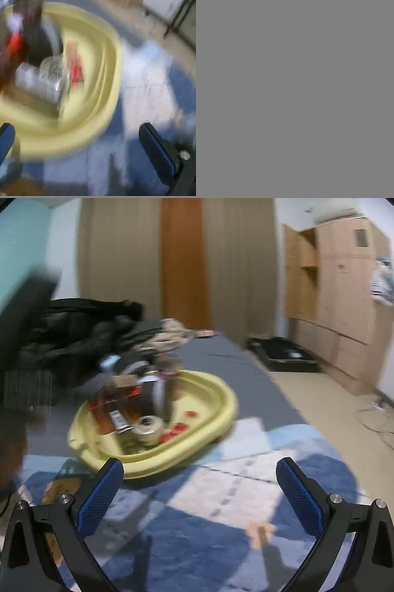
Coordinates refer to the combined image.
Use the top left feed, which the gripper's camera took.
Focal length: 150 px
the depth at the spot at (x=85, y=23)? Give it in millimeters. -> 246 mm
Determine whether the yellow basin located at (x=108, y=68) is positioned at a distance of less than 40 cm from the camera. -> yes
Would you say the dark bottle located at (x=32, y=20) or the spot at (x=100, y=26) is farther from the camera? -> the spot at (x=100, y=26)
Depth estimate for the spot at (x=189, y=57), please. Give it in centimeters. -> 141.0 cm
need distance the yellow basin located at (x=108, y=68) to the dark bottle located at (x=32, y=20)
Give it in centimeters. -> 12.8 cm
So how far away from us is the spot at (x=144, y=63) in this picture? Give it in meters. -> 0.269 m
